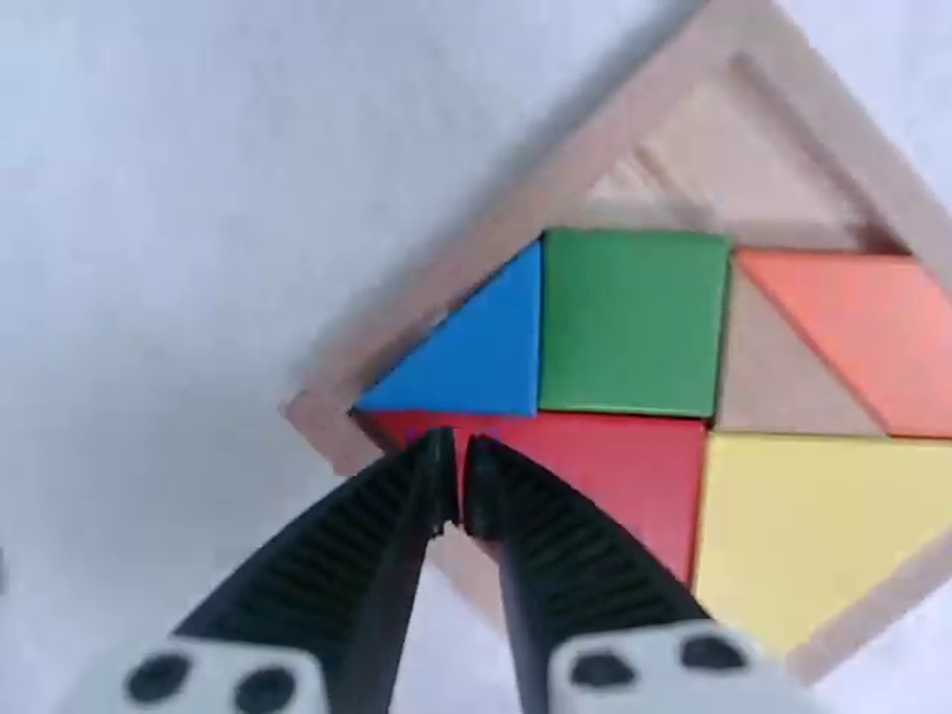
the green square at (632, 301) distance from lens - 5 in
